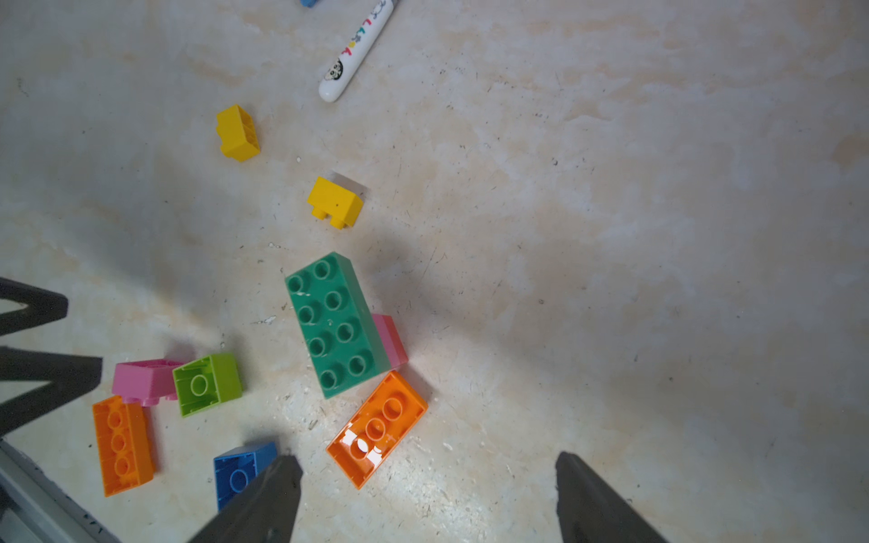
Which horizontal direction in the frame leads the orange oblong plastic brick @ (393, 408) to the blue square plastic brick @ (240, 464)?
left
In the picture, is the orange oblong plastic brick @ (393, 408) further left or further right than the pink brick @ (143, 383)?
right
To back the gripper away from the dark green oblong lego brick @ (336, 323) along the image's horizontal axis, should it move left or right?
right
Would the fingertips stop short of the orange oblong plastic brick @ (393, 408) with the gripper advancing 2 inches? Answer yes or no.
yes
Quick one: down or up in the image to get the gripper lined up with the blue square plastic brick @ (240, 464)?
down
